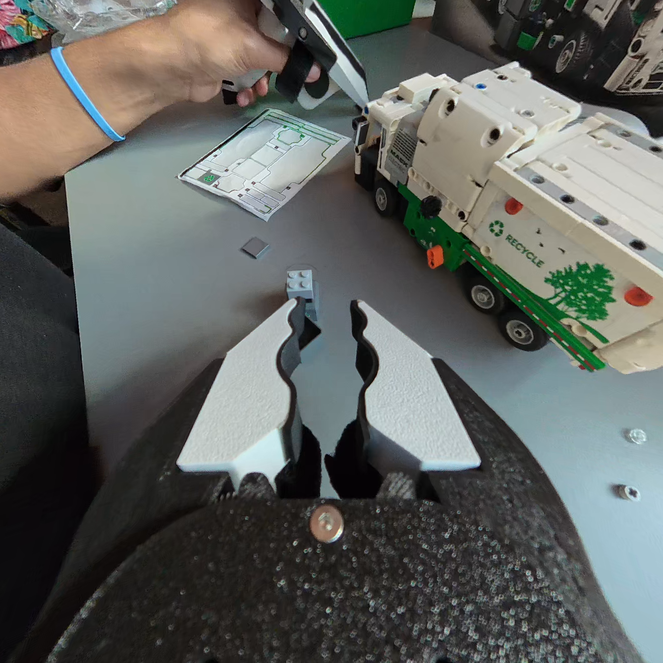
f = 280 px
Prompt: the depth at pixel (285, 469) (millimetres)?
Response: That's 154 mm.

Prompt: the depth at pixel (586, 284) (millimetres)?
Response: That's 129 mm.

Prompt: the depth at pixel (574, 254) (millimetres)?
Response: That's 126 mm.

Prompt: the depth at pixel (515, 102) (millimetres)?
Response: That's 144 mm.

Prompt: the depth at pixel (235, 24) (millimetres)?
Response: That's 239 mm.

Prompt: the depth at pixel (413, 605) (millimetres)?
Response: That's 41 mm.

